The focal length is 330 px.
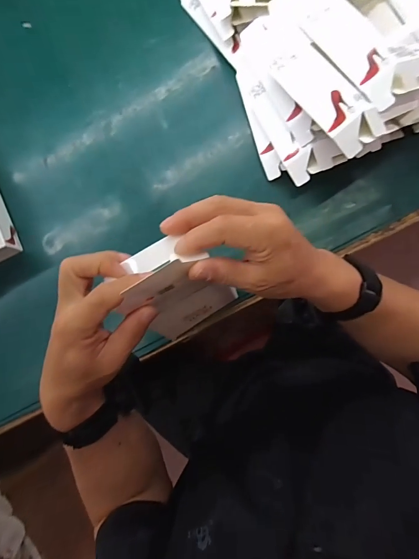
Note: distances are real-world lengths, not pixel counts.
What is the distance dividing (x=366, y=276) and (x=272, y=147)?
0.226 metres

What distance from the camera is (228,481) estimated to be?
0.994 ft

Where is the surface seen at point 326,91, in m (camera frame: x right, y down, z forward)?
(0.132, -0.213, 0.372)

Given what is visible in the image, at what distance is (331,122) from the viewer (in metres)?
0.368

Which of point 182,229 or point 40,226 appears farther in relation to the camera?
point 40,226

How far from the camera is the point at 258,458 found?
30.1cm

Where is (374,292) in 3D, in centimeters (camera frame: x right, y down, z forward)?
(15.9, 1.3, 31.7)

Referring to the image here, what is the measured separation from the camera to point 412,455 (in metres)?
0.236

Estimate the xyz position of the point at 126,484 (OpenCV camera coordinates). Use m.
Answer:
(-0.094, 0.233, 0.374)

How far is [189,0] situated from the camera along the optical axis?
50.2 cm

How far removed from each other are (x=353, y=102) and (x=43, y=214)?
448 mm

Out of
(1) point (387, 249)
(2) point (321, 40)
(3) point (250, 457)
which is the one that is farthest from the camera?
(1) point (387, 249)

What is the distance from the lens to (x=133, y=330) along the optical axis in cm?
29.8

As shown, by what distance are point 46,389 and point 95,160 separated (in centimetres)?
34.6

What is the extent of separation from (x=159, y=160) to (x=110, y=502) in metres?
0.446

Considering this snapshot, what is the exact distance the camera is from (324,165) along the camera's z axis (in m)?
0.418

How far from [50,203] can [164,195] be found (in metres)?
0.179

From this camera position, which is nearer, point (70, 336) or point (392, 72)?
point (70, 336)

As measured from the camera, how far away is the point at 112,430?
35.2 cm

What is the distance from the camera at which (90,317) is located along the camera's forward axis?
10.23 inches

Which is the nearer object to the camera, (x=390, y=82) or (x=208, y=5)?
(x=390, y=82)

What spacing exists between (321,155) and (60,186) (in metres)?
0.379

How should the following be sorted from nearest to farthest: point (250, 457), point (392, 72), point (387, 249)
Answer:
point (250, 457), point (392, 72), point (387, 249)
